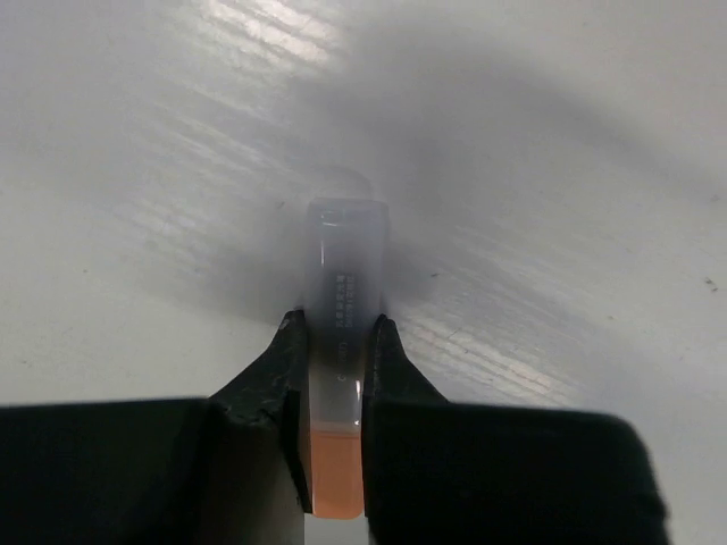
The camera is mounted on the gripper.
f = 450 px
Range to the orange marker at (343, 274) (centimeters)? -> 13.8 centimeters
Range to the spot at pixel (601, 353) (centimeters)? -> 15.8 centimeters
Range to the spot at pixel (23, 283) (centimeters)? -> 14.0 centimeters
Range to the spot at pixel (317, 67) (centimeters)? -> 12.0 centimeters
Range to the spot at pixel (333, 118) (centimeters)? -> 12.5 centimeters
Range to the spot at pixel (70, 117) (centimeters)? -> 12.2 centimeters
